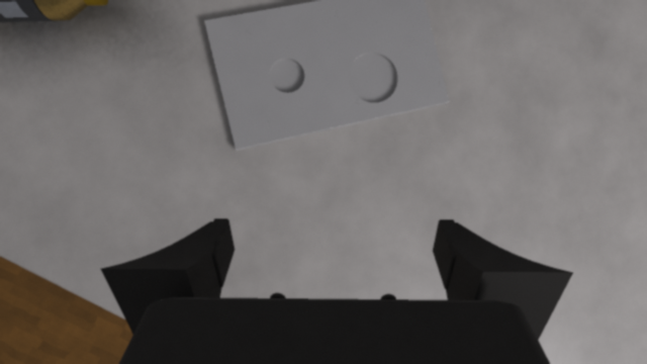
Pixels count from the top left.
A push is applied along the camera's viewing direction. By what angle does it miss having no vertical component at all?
around 82 deg
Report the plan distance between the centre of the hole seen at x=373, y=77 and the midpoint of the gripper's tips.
around 0.149 m
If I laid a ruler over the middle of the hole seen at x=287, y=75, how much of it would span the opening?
around 0.034 m
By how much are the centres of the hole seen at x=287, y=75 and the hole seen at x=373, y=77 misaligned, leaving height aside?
around 0.084 m
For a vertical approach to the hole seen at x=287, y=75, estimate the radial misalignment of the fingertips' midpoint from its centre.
around 0.131 m
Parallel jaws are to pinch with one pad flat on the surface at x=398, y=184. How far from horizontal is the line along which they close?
around 90 deg
